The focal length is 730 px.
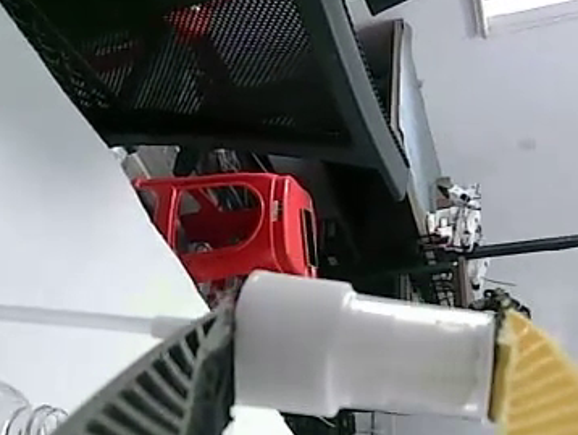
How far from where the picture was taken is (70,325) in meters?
0.432

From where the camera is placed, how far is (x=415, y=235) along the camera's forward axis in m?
2.156

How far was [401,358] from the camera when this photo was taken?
119 mm

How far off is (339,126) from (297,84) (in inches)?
1.68

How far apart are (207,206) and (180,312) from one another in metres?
1.472

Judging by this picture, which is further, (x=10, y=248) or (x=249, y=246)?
(x=249, y=246)

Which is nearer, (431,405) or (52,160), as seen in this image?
(431,405)

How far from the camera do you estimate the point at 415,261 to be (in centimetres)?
212.0

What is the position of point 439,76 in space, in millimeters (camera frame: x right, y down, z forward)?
(488, -454, 2312)

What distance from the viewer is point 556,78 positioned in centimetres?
223.9

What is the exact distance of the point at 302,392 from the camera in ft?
0.393

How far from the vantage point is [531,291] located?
2.699m

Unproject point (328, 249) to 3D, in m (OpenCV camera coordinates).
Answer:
(0.136, 0.111, 2.492)

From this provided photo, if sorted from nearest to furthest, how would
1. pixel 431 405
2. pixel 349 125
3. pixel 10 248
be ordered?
pixel 431 405 < pixel 10 248 < pixel 349 125

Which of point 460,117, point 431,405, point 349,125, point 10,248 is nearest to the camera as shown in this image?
point 431,405

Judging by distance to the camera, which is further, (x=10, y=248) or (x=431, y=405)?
(x=10, y=248)

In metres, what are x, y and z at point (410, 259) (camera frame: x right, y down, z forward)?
(0.363, 0.125, 2.155)

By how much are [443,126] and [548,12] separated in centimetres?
50.2

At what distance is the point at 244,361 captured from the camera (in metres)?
0.121

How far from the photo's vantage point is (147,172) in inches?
78.23

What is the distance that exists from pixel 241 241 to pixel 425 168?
704mm

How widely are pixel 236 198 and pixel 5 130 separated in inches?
66.13

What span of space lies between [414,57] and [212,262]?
0.970 meters
